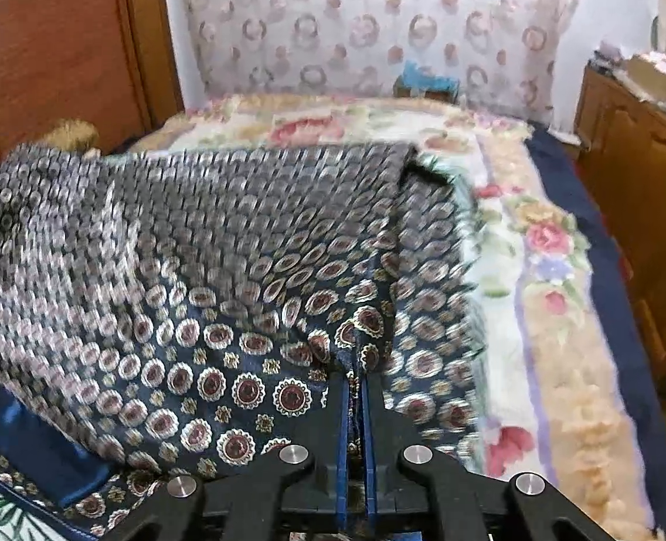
> Let me know the depth of the spot at pixel 196,94.
approximately 213.3 centimeters
> Does the floral blanket seen at 544,256 or the blue patterned cloth seen at 216,326 sit farther from the camera?
the floral blanket
> What distance separates the bed seen at 561,338 from the camera?
approximately 49.1 centimeters
> Please tell me whether the spot at pixel 644,335 or the spot at pixel 472,60 is farther from the camera.
the spot at pixel 472,60
> For the spot at pixel 278,371 and the spot at pixel 352,191, whose distance to the camera is larger?
the spot at pixel 352,191
> Depth estimate for the spot at pixel 163,275, please.
approximately 21.8 centimeters
> How far is the floral blanket seen at 544,256 to the bed seen at 561,338?
approximately 20.3 centimeters
> camera to the spot at pixel 558,434 distance pls
approximately 37.7 centimeters
